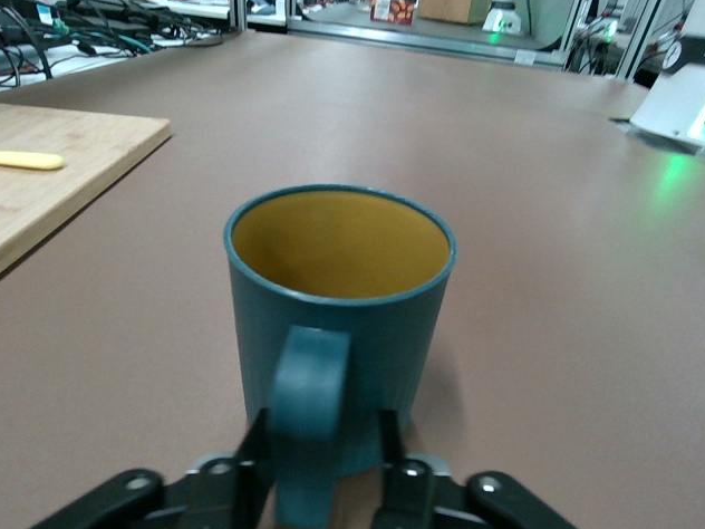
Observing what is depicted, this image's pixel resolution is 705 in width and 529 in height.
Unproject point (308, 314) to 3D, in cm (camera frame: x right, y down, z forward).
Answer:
(-1.3, 1.4, 12.3)

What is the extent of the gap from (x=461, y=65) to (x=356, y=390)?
116.5cm

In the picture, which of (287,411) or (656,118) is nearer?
(287,411)

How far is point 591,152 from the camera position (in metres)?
0.590

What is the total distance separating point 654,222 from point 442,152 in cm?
23.5

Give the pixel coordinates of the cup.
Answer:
(341, 298)

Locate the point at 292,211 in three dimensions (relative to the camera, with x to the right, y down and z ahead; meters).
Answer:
(-0.024, -0.021, 0.175)

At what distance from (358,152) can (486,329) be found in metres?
0.303

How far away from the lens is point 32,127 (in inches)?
16.44

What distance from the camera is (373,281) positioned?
188mm

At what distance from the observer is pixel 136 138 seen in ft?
1.371

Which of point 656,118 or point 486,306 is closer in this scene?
point 486,306

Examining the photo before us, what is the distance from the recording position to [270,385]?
0.146 m

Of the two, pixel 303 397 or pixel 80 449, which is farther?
pixel 80 449

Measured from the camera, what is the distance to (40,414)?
0.596ft

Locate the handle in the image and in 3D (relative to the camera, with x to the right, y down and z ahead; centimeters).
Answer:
[309,420], at (-1.1, 3.9, 10.9)

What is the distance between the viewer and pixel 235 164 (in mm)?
434

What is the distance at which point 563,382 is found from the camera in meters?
0.224

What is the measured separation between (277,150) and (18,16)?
60.0 centimetres
